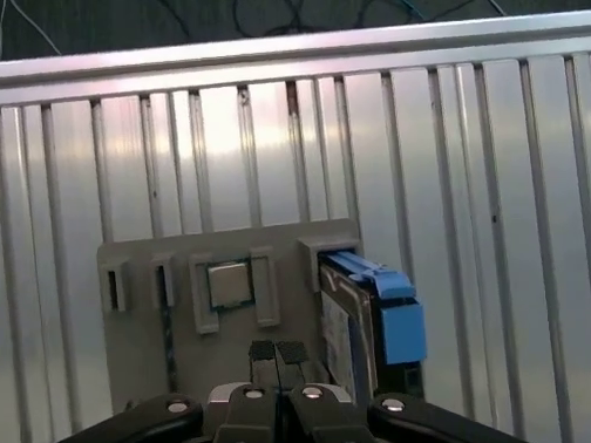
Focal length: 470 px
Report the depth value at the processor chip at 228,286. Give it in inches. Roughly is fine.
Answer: about 14 in
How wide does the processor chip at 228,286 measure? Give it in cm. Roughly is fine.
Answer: about 3 cm
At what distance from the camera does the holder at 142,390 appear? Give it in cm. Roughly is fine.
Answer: about 36 cm
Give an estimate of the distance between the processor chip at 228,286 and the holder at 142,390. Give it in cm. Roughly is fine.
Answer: about 11 cm
